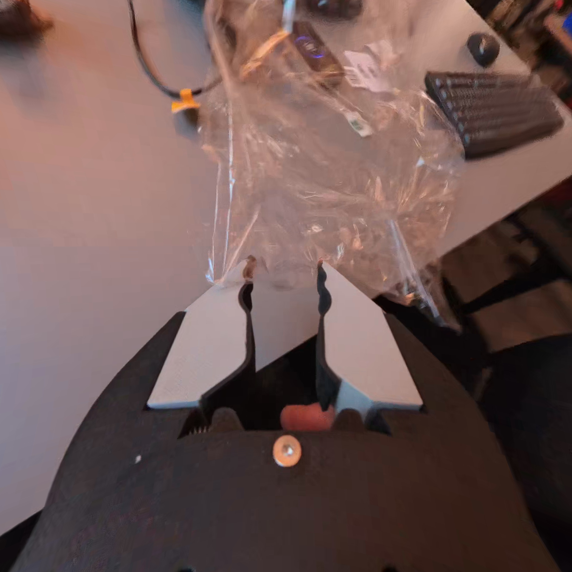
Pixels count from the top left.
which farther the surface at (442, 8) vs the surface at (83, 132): The surface at (442, 8)
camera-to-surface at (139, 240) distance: 17.9 cm
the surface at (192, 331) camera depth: 8.4 cm
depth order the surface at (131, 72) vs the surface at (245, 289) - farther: The surface at (131, 72)
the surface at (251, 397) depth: 17.0 cm
